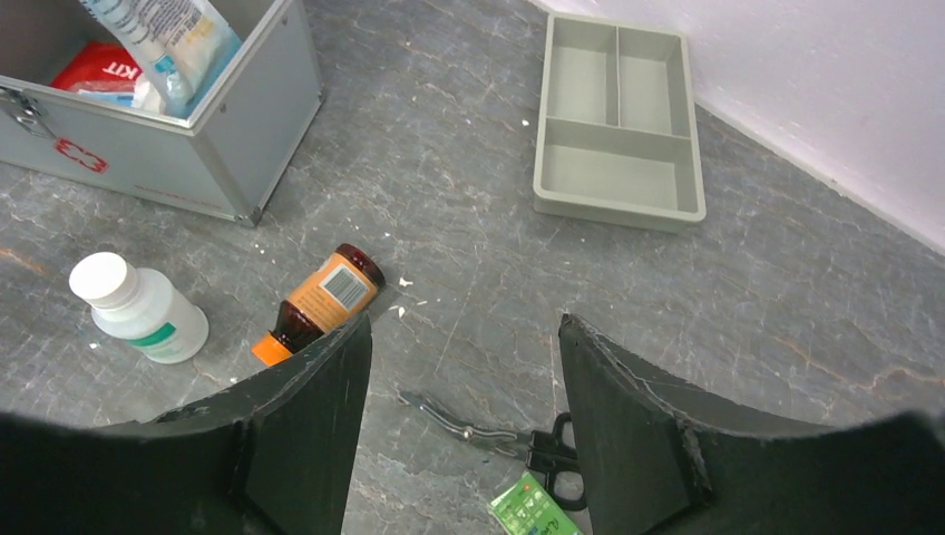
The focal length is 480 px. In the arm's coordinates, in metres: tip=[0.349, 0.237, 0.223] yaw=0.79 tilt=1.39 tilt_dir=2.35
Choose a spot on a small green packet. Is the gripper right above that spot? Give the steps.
Small green packet: pixel (526, 509)
Where the gripper would land: (442, 437)
Gap right in the image ≈ 0.054 m
Gap up in the image ≈ -0.046 m
Image right, in the arm's axes = (cos(yaw), sin(yaw)) = (cos(0.79), sin(0.79)) = (0.704, 0.710)
Image up, in the arm's axes = (-sin(yaw), cos(yaw)) = (-0.710, 0.704)
Move = gap right × image right + gap up × image up = 0.054 × (0.704, 0.710) + (-0.046) × (-0.710, 0.704) = (0.071, 0.006) m
Goal = tip + move = (0.349, 0.237) + (0.071, 0.006) = (0.420, 0.243) m
Distance to move = √(0.071² + 0.006²) = 0.071 m
Lined up (within 0.02 m)? 0.071 ≥ 0.02, so no
